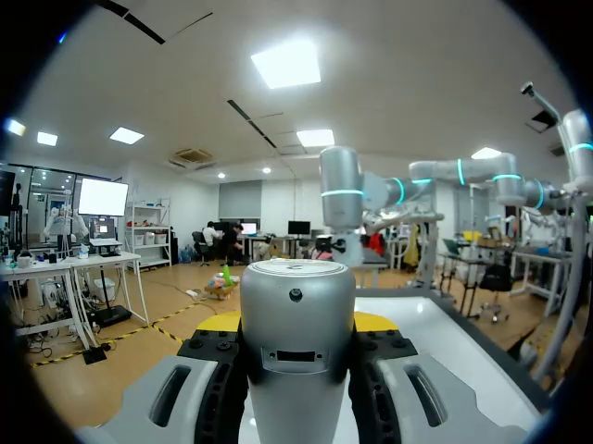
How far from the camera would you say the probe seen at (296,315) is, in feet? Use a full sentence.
The distance between the lens and the probe seen at (296,315) is 0.2 ft.
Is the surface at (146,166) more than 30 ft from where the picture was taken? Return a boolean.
false
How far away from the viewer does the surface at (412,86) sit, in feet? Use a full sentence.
The camera's distance to the surface at (412,86) comes out to 5.0 ft.
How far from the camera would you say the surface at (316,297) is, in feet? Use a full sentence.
The camera is separated from the surface at (316,297) by 0.2 ft.
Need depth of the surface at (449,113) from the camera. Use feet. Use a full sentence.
The scene depth at the surface at (449,113) is 5.8 ft.
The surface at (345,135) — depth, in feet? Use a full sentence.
The distance from the camera to the surface at (345,135) is 10.1 ft.
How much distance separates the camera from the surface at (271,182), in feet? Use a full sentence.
The camera is separated from the surface at (271,182) by 17.2 ft.
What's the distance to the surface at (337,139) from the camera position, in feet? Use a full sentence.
From where the picture was taken, the surface at (337,139) is about 10.6 ft away.
